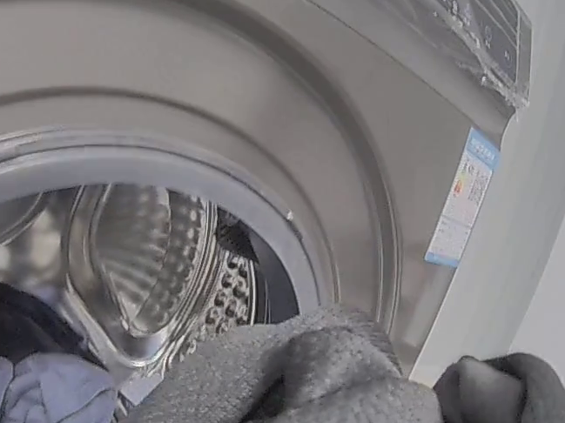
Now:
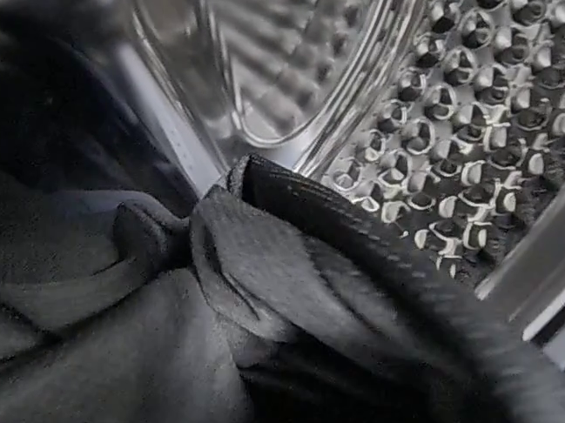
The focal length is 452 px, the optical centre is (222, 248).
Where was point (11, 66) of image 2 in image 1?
[11, 302]
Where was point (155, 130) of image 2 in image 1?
[79, 331]
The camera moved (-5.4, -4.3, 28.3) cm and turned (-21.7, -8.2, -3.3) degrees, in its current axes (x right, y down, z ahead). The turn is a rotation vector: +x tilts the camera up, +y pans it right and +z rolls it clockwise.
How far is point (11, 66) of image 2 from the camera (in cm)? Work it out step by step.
In image 1: (11, 302)
Lens distortion: too large to triangulate
Estimated depth ≈ 21.5 cm
